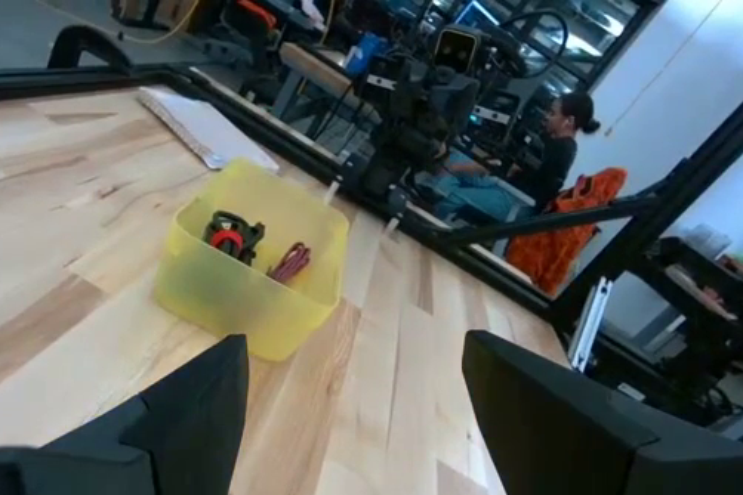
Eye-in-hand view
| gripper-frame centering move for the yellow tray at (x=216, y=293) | 3.0 inches left, 2.8 inches down |
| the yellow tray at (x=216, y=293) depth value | 12.9 inches |
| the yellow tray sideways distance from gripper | 3.0 inches left |
